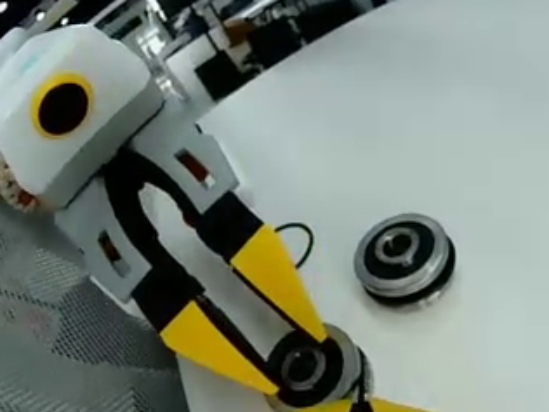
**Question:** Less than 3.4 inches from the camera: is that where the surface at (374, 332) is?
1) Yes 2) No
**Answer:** 2)

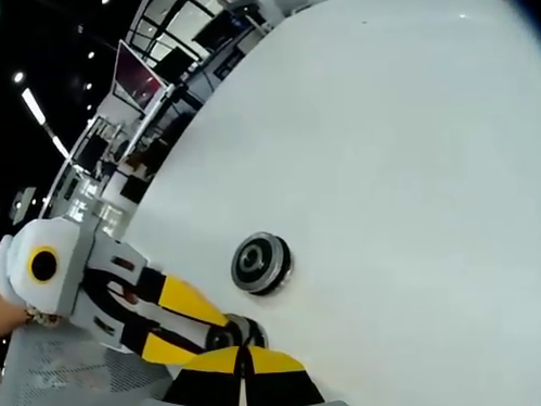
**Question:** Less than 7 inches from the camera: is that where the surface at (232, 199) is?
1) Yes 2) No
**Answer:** 2)

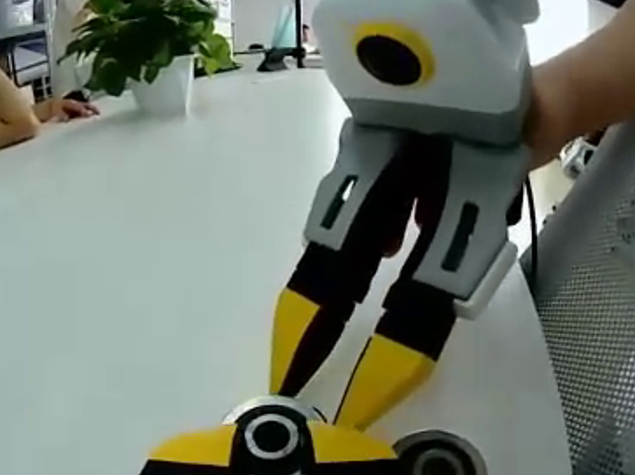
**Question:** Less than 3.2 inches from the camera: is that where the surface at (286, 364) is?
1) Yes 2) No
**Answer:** 2)

